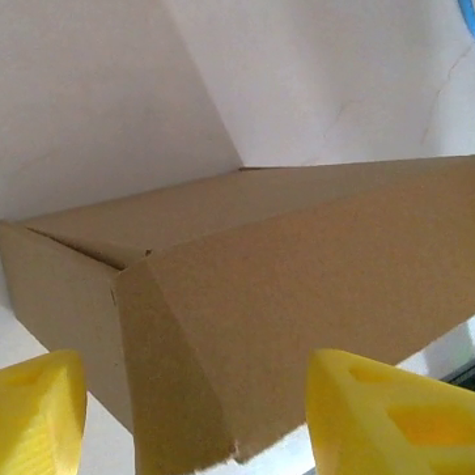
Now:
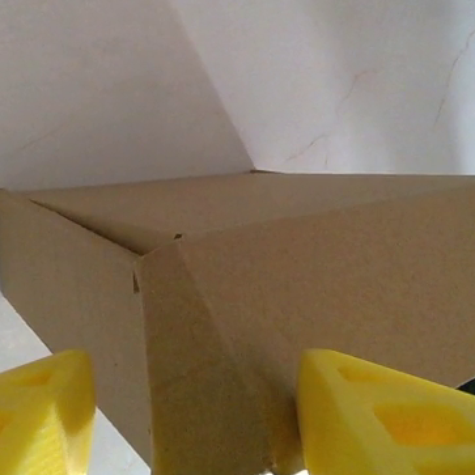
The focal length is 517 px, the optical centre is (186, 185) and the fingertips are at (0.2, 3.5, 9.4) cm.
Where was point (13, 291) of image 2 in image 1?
[20, 301]
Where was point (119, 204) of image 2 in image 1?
[108, 222]
